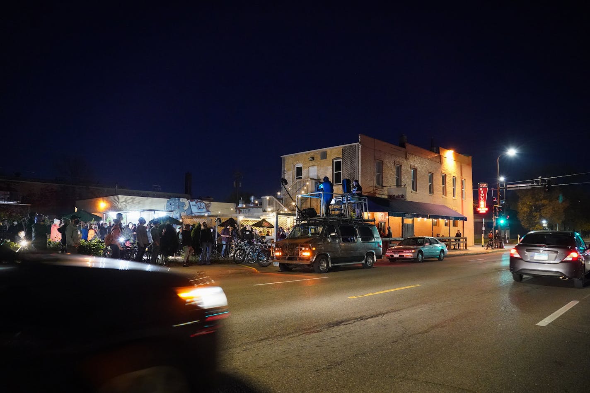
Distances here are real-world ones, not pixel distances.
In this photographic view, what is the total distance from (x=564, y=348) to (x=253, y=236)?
16067 mm

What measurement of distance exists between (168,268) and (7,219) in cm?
2275

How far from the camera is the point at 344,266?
713 inches

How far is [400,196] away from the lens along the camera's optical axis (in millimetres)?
28922

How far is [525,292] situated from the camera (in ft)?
34.0

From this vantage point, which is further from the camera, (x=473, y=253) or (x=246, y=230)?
(x=473, y=253)

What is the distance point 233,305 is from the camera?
832 centimetres

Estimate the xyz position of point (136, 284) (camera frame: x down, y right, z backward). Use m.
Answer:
(0.79, -1.42, -3.59)

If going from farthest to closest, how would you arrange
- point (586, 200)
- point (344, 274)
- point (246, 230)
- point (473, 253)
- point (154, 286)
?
1. point (586, 200)
2. point (473, 253)
3. point (246, 230)
4. point (344, 274)
5. point (154, 286)

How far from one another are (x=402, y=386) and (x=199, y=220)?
23.0 m

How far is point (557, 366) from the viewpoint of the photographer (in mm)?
4914

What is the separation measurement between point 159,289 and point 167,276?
0.91 feet

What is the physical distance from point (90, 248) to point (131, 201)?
1332 centimetres

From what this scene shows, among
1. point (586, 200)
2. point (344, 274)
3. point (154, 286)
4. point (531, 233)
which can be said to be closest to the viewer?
point (154, 286)

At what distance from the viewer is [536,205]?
168 ft

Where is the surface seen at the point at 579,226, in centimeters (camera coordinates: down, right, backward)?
(426, 4056, -5722)

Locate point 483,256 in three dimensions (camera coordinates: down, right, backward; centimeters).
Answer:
(387, 1206, -2566)

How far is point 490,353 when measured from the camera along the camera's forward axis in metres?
5.34

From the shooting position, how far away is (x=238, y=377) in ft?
14.4

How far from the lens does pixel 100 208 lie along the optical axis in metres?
28.7

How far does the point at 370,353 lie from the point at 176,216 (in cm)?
2553

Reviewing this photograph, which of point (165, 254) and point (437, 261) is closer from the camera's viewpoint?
point (165, 254)

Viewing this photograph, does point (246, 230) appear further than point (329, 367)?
Yes
